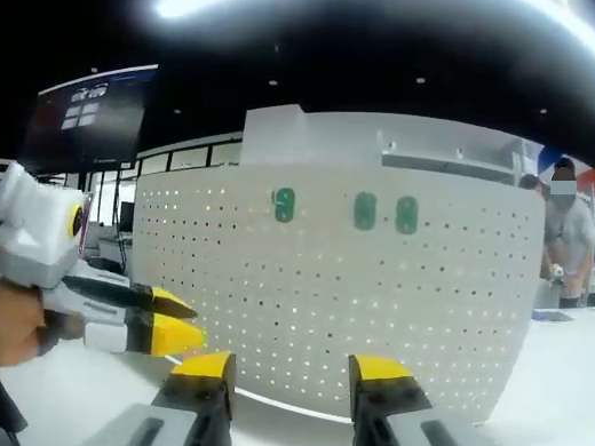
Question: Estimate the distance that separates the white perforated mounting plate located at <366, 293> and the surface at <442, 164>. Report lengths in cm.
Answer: about 231.3 centimeters

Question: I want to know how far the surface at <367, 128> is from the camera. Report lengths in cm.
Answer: about 269.6 centimeters

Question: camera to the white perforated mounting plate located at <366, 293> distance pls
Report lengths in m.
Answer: about 0.278 meters

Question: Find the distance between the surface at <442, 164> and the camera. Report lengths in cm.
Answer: about 203.3 centimeters

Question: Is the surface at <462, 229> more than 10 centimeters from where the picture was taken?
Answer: yes

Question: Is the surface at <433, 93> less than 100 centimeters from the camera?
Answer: no

